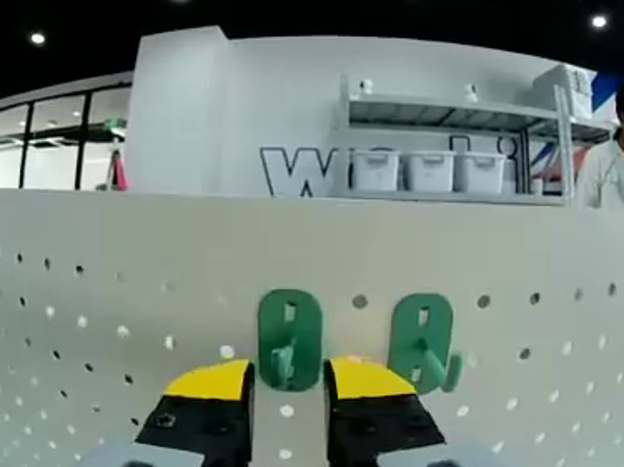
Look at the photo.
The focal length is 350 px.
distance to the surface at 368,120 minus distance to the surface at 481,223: 2164 mm
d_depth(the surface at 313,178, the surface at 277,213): 2363 mm
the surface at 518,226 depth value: 128 mm
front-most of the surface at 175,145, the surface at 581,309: the surface at 581,309
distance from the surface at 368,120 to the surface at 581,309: 2326 mm
